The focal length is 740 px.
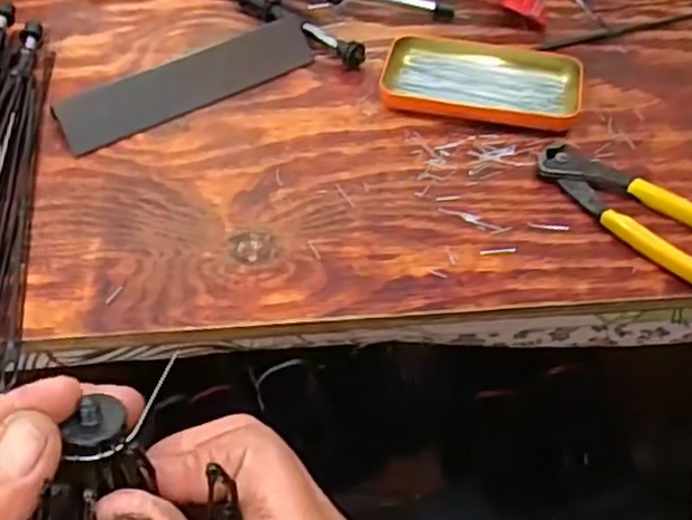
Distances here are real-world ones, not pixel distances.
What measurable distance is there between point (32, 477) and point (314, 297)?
0.813 ft

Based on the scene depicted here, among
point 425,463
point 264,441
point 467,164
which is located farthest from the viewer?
point 425,463

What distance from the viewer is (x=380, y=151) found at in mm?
526

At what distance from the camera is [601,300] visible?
1.474ft

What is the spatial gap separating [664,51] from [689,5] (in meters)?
0.08

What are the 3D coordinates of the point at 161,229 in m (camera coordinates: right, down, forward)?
(-0.118, -0.020, 0.476)

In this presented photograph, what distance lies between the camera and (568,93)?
55.8 cm

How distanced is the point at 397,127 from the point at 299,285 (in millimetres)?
161

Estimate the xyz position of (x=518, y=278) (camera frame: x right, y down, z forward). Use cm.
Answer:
(10.6, 1.1, 45.0)

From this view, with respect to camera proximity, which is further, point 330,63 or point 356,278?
point 330,63

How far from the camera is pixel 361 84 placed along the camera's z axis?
57.6cm

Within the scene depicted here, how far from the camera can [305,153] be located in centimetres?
52.4

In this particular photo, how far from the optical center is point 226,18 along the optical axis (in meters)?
0.64

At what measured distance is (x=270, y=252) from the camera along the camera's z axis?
1.524ft

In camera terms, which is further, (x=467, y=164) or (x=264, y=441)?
(x=467, y=164)

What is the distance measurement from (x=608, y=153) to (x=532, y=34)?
153 millimetres

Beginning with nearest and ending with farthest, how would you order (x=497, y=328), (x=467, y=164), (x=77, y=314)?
(x=77, y=314), (x=467, y=164), (x=497, y=328)

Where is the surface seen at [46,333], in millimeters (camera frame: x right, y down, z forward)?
(-170, 41, 424)

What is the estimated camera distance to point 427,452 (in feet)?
3.75

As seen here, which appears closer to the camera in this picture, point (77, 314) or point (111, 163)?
point (77, 314)

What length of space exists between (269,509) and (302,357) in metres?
0.96

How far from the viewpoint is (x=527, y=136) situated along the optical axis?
53.7 cm

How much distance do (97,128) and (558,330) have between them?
0.38m
